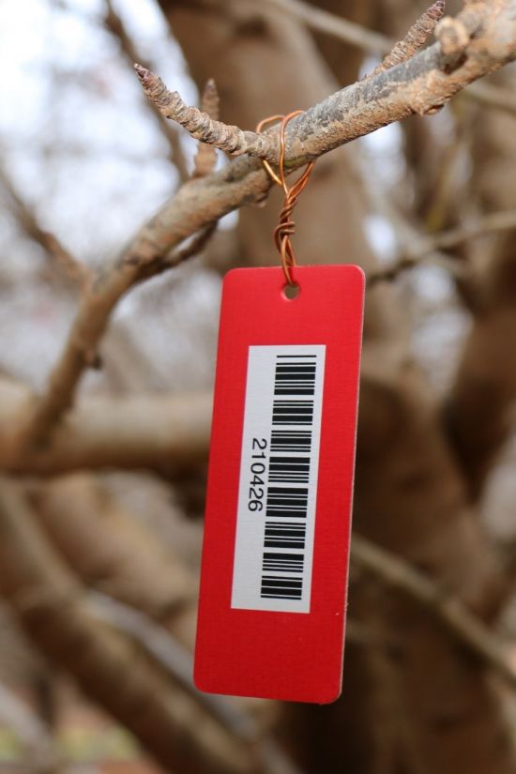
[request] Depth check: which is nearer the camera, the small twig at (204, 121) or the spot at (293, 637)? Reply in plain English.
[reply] Looks like the small twig at (204, 121).
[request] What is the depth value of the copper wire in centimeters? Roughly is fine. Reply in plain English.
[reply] Roughly 26 centimeters.
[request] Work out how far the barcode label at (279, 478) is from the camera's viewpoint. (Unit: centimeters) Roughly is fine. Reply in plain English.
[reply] 26 centimeters from the camera.
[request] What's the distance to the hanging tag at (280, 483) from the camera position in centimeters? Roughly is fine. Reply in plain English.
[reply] Roughly 26 centimeters from the viewpoint.
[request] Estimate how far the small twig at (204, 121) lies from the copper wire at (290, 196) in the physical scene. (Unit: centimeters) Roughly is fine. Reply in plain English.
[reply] Around 4 centimeters, point to point.
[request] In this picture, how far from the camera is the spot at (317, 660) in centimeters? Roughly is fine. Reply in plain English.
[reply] 26 centimeters, roughly.
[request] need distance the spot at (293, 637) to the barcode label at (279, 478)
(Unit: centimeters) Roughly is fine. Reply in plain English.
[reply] Around 3 centimeters.
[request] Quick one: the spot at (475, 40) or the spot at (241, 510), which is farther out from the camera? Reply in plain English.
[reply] I'd go with the spot at (241, 510).
